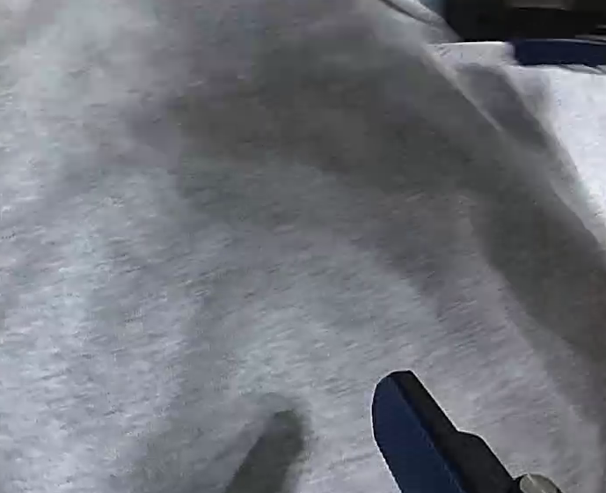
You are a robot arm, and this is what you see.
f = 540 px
Compute the norm of the vector from the folded grey fleece sweatshirt at <212, 247> to the spot at pixel <259, 143>. Roughly is fine. 40 mm.
I need to know which is nearer the camera, the spot at pixel <164, 463> or the folded grey fleece sweatshirt at <212, 247>. The spot at pixel <164, 463>.
I need the actual distance from the spot at pixel <164, 336> to the spot at pixel <223, 397>, not the on-screen one. Roughly is fine. 19 mm.
Which one's nearer, the spot at pixel <223, 397> or the spot at pixel <312, 139>? The spot at pixel <223, 397>.
Camera-to-spot at pixel <259, 143> range? Roughly is fine. 158 mm.
Which one's nearer, the spot at pixel <506, 210> or the spot at pixel <362, 475>? The spot at pixel <362, 475>.
Looking at this photo, what's the depth of the spot at pixel <164, 336>? Roughly is fine. 120 mm.
